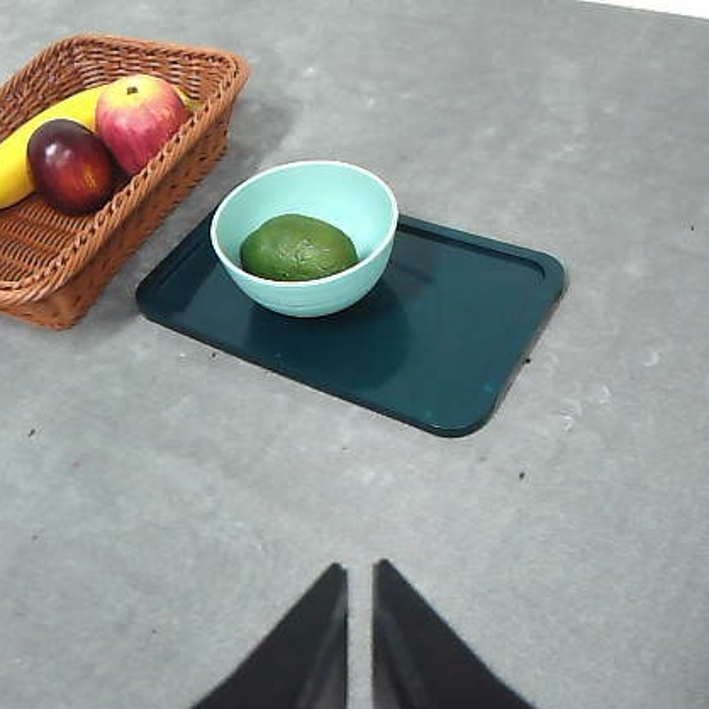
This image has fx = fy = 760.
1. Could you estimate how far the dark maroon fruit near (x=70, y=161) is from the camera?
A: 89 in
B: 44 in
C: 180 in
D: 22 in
D: 22 in
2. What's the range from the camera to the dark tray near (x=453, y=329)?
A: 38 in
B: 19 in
B: 19 in
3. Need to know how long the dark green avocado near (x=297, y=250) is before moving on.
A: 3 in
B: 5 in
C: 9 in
A: 3 in
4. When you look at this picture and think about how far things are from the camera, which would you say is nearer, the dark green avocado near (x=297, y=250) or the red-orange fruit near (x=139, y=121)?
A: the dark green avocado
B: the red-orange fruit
A: the dark green avocado
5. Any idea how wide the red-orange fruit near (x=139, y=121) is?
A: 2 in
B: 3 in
B: 3 in
